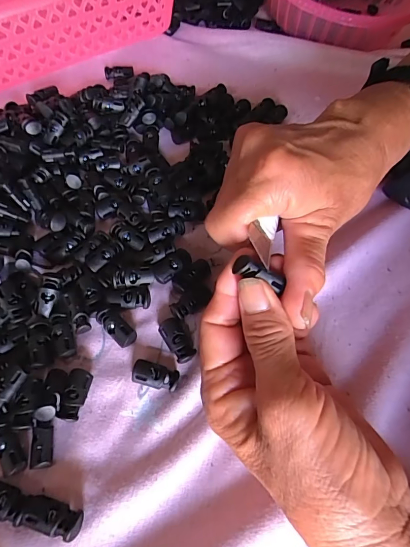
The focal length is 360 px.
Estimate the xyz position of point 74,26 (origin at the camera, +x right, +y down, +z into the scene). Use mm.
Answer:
(-111, -211, 296)

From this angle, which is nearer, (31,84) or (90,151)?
(90,151)

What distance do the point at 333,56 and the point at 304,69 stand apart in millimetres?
33

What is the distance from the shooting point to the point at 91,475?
0.198 metres

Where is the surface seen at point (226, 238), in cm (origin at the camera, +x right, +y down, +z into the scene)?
(1.2, -1.9, 19.2)

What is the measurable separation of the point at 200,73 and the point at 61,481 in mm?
352

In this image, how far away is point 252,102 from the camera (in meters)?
0.331

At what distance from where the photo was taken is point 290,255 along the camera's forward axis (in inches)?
7.36

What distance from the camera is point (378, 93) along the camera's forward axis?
235mm

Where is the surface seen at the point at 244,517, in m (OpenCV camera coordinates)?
(0.019, 0.121, 0.189)

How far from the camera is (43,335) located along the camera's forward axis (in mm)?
223

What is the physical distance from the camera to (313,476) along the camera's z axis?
14.5 centimetres

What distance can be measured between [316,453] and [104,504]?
0.113m

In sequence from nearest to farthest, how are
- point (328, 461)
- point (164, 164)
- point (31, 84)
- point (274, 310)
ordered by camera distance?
point (328, 461), point (274, 310), point (164, 164), point (31, 84)

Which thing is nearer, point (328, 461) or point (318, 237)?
point (328, 461)

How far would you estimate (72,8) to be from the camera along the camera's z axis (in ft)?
0.920

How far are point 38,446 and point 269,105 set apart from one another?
31.4 centimetres

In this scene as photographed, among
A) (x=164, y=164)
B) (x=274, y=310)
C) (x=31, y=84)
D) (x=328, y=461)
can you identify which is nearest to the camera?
(x=328, y=461)

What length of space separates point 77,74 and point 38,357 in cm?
27.0

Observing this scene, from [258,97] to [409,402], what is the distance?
275mm

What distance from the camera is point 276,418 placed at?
0.151 meters

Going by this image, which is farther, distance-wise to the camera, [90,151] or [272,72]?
[272,72]

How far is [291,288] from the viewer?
178 mm
